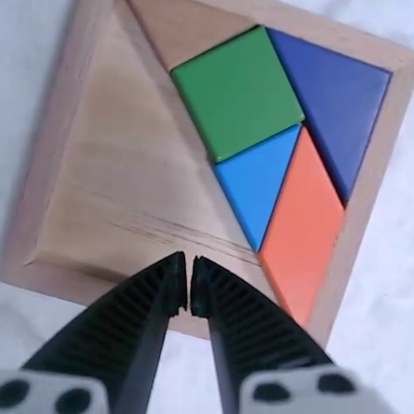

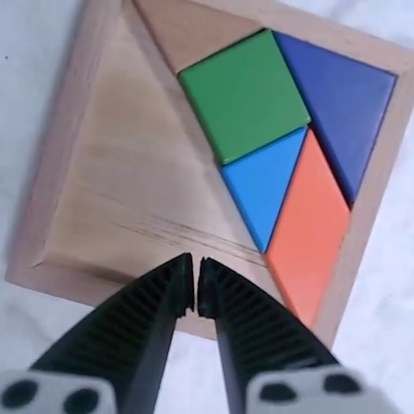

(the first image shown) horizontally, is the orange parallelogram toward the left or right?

right

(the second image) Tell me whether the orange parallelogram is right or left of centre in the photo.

right

